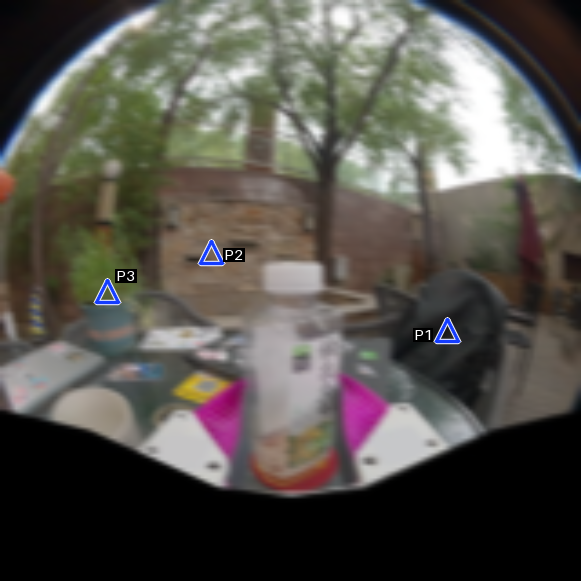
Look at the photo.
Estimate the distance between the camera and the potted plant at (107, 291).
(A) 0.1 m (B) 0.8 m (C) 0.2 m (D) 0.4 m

(D)

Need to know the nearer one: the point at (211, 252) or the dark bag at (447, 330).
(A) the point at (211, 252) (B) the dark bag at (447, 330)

(B)

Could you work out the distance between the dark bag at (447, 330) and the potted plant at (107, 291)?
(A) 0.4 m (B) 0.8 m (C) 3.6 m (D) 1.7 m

(B)

